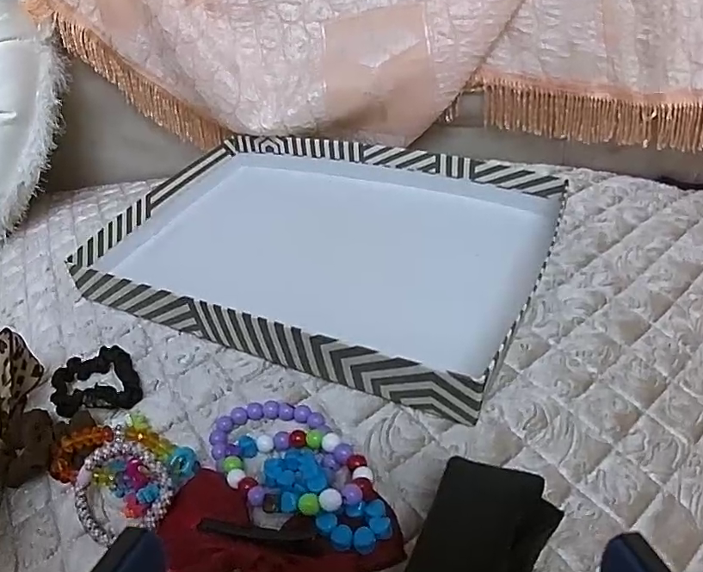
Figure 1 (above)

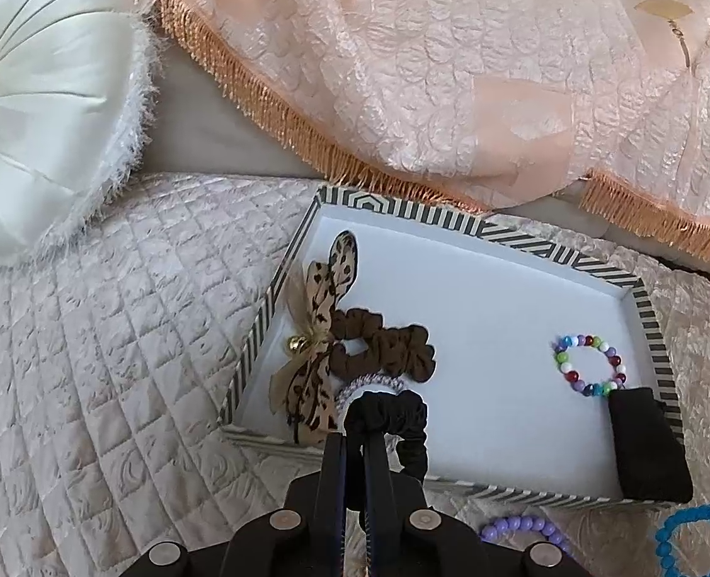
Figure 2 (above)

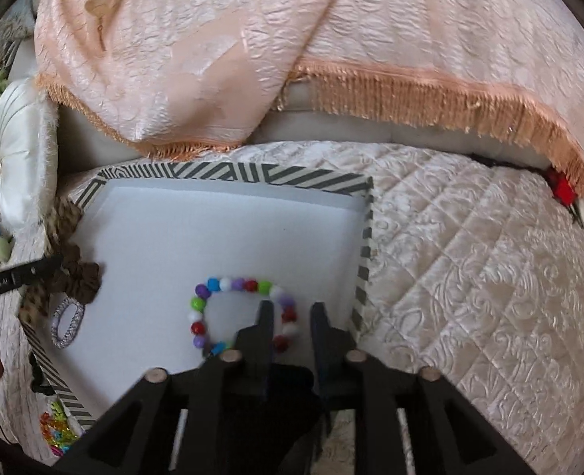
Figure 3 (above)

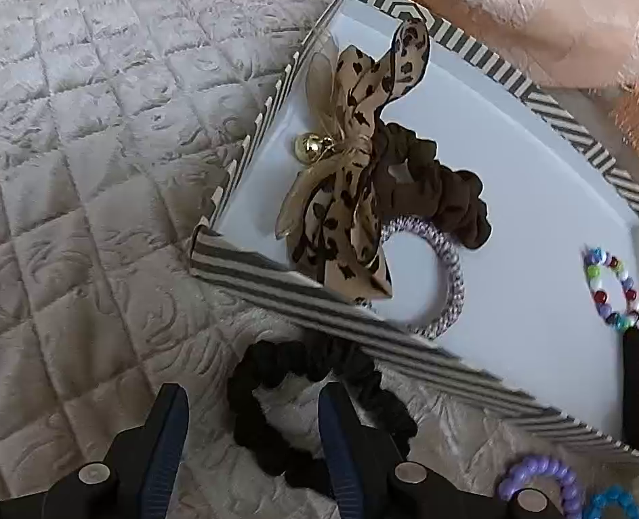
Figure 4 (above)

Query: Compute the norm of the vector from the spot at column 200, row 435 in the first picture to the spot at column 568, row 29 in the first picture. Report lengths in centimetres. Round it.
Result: Roughly 43 centimetres.
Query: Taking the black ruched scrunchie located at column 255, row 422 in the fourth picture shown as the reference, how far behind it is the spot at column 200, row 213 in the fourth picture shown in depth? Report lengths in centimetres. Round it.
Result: Roughly 3 centimetres.
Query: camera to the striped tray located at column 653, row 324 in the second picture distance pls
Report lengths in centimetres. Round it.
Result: Roughly 28 centimetres.
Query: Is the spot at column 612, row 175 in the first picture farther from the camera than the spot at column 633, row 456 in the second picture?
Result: Yes.
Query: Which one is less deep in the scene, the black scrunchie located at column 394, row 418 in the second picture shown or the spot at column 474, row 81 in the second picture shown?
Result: The black scrunchie located at column 394, row 418 in the second picture shown.
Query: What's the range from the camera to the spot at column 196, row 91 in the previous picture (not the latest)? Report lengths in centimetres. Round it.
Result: Roughly 19 centimetres.
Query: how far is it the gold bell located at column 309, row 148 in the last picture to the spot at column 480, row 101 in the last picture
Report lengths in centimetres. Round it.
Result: Roughly 17 centimetres.
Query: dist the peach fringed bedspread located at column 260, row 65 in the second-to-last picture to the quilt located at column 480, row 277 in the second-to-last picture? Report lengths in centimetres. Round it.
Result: Roughly 24 centimetres.
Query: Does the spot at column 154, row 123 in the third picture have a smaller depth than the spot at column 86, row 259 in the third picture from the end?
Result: Yes.
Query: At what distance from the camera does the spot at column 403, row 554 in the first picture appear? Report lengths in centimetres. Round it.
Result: Roughly 20 centimetres.
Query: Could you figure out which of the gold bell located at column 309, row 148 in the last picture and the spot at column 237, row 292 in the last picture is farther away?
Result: The gold bell located at column 309, row 148 in the last picture.
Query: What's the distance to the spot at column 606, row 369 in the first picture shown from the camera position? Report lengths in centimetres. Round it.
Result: Roughly 28 centimetres.
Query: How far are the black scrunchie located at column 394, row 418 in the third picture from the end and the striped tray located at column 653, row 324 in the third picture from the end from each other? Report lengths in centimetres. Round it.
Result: Roughly 31 centimetres.
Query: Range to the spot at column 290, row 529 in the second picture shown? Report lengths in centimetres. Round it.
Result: Roughly 7 centimetres.
